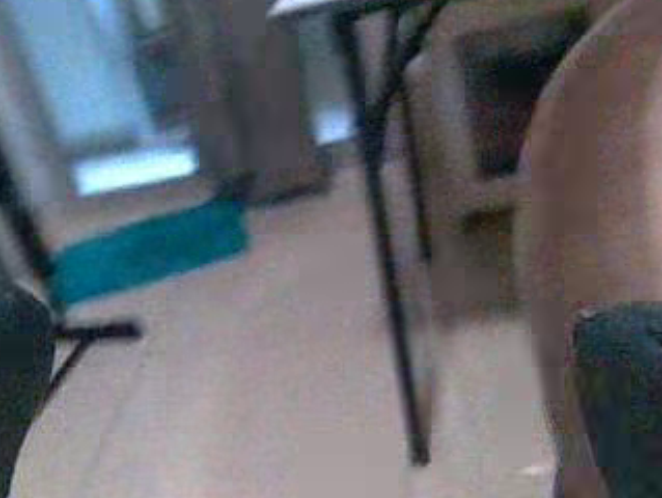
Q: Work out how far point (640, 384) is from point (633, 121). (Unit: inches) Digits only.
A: 22.0
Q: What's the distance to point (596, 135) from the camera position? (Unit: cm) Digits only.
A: 61.3
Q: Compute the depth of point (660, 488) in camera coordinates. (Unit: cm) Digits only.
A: 8.5
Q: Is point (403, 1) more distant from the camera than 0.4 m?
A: Yes.
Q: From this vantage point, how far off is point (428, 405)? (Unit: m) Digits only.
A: 1.329
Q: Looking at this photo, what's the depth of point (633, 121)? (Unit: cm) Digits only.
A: 61.0
